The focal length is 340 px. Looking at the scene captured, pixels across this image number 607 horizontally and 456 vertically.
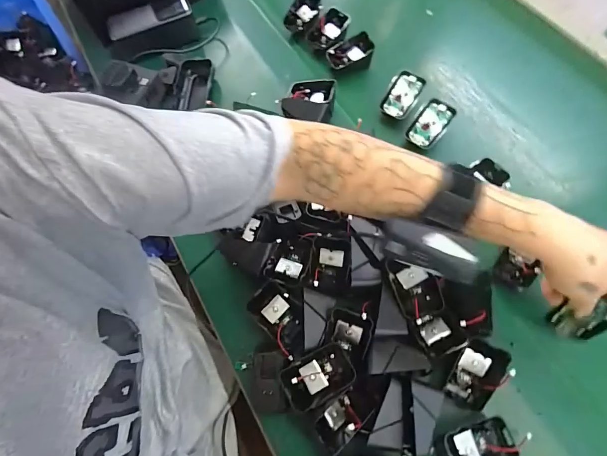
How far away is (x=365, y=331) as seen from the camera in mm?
364

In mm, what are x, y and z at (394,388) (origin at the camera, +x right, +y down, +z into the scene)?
(88, 154, 326)

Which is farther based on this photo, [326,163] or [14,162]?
[326,163]

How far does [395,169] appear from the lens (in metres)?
0.264

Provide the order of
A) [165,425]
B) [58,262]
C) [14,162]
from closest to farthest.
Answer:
[14,162], [58,262], [165,425]

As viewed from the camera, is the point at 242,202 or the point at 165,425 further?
the point at 165,425

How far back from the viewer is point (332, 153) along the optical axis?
0.871 ft

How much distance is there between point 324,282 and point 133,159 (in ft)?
0.841

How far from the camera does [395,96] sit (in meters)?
0.499

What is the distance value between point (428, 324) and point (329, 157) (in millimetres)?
223

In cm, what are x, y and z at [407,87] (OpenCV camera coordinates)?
(15.1, -20.5, 49.6)

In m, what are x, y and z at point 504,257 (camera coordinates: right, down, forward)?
(0.239, 0.035, 0.404)

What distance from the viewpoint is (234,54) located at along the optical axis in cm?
58.3

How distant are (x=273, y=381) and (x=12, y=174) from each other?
269 mm

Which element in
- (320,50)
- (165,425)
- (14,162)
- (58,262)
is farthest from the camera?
(320,50)

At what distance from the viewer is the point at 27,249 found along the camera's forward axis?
0.607ft

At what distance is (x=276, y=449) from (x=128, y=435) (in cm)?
15.4

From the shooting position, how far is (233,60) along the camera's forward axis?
590 millimetres

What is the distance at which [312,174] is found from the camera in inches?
10.76

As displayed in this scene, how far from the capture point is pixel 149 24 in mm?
531

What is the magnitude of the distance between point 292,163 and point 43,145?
0.158 metres

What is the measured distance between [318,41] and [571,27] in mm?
432

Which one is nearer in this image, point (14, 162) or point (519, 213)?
point (14, 162)
